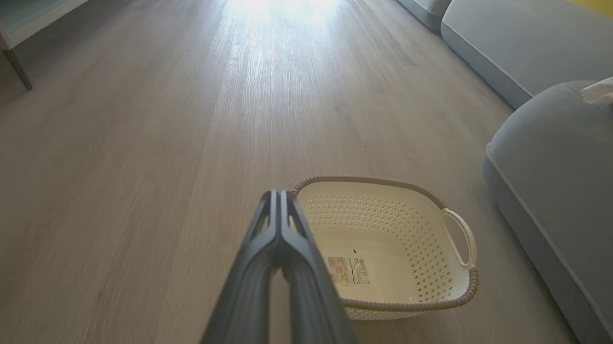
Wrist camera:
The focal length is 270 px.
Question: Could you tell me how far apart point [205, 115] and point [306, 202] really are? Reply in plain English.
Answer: About 502 mm apart.

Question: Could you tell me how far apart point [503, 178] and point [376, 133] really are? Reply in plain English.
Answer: About 371 mm apart.

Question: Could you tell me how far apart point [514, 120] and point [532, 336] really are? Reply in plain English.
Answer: About 462 mm apart.

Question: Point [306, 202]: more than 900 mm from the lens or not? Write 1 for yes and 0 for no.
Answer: 0

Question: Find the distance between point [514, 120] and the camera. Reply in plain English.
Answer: Maybe 651 mm.

